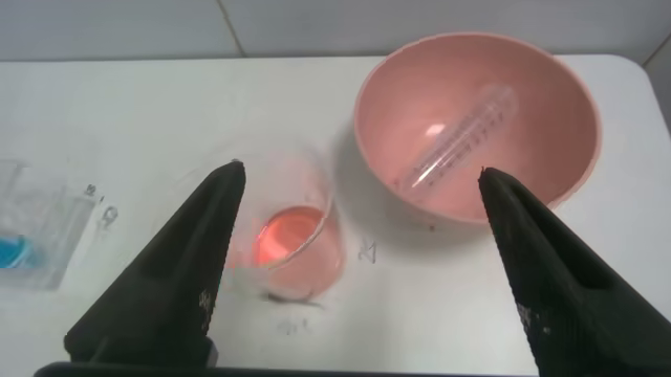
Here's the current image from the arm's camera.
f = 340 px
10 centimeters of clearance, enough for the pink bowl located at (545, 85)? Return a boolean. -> False
